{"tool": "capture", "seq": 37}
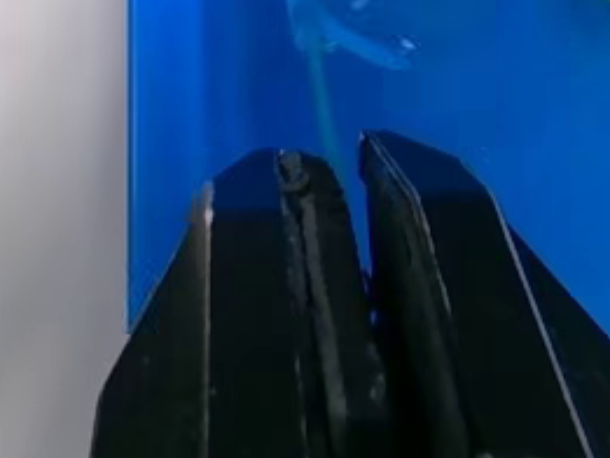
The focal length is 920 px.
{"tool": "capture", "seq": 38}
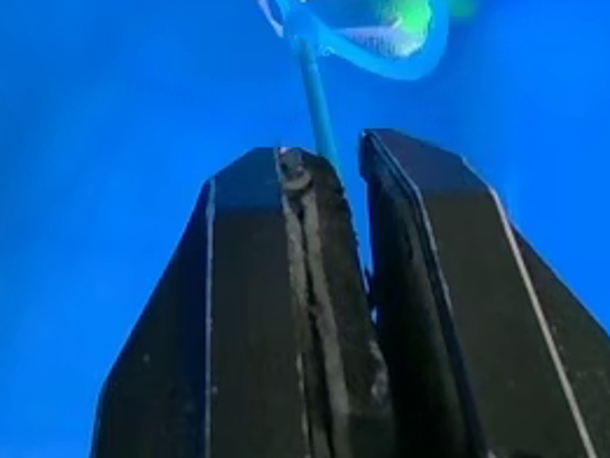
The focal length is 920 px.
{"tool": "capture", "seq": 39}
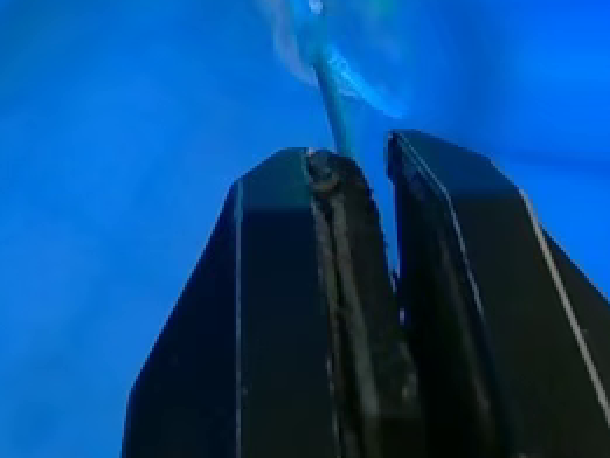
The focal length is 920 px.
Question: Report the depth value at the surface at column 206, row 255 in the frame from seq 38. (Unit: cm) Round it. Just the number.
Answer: 7

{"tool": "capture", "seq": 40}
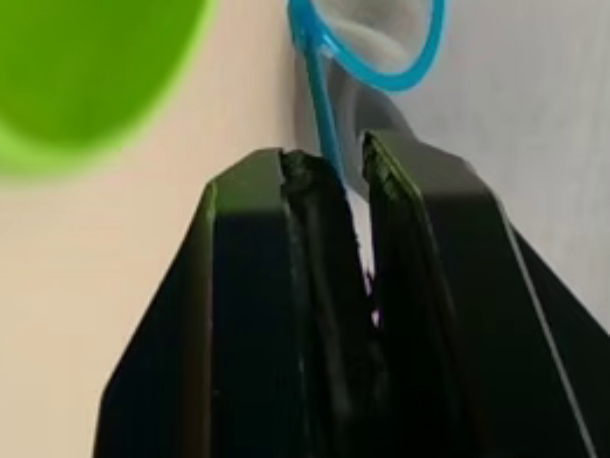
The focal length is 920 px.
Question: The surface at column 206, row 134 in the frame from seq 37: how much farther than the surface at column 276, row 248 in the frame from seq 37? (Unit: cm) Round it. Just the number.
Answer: 5

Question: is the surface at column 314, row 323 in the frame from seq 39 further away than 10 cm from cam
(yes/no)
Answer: no

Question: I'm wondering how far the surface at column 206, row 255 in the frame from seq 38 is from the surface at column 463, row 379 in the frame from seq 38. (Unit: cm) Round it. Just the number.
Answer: 2

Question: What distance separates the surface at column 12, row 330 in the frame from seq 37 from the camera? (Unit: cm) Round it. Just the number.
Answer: 18

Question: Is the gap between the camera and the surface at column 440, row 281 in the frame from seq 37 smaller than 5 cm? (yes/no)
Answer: no

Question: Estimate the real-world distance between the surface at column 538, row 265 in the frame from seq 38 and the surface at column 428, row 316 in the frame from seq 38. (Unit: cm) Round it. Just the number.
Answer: 1

